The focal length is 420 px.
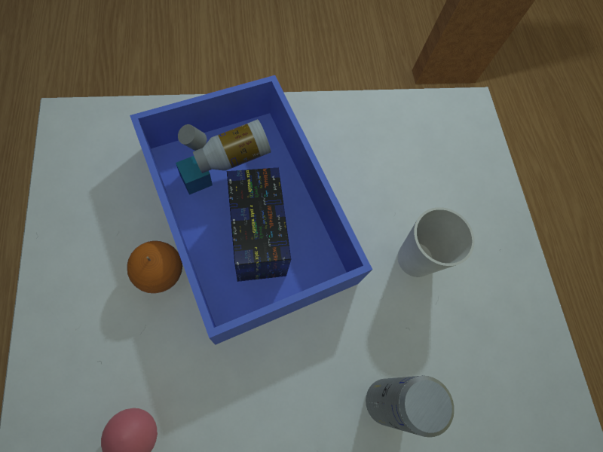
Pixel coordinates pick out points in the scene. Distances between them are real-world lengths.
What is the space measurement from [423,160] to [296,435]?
0.427 metres

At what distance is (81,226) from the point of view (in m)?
0.550

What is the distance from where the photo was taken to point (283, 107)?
0.569 meters

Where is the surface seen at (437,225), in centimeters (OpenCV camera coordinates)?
(17.6, 0.0, 53.9)

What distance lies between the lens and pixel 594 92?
192.5cm

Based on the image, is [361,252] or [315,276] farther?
[315,276]

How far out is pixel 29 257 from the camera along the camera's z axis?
528 millimetres

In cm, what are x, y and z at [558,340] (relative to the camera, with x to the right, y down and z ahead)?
(34.6, 15.5, 56.2)

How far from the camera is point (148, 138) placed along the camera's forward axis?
1.893 ft

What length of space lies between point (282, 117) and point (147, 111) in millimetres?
179

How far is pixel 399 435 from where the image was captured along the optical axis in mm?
499

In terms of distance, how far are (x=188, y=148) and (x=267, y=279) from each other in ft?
0.739

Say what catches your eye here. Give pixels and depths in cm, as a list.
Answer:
- cup (437, 242): 56.3 cm
- cap (191, 137): 52.3 cm
- ball (130, 432): 42.3 cm
- can (411, 404): 38.6 cm

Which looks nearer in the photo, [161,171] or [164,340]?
[164,340]

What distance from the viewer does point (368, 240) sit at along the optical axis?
1.922 ft

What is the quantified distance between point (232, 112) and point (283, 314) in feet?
0.969

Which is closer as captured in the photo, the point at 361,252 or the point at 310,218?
the point at 361,252

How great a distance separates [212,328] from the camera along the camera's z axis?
1.470 feet
